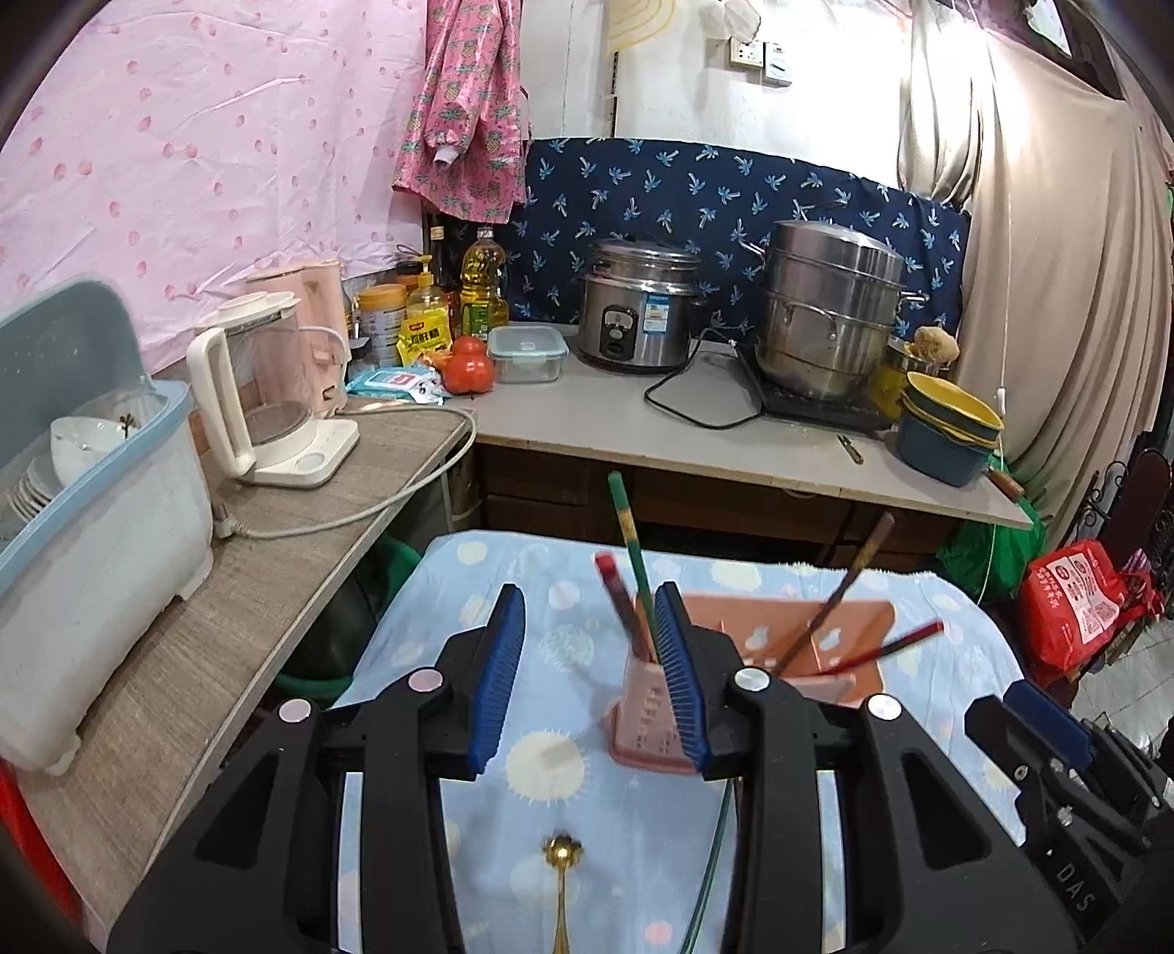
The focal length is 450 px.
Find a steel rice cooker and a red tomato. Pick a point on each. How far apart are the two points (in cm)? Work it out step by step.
Steel rice cooker: at (637, 312), depth ~ 82.3 cm
Red tomato: at (470, 365), depth ~ 75.6 cm
Offset across the image ~ 32.2 cm
Depth offset = 82.3 - 75.6 = 6.7 cm
Total distance = sqrt(offset across the image**2 + depth offset**2) = sqrt(32.2**2 + 6.7**2) = 32.9 cm
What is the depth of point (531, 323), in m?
1.225
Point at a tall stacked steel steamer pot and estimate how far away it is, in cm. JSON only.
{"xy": [833, 309], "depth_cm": 66.6}
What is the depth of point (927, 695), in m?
0.317
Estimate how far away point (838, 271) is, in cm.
62.9
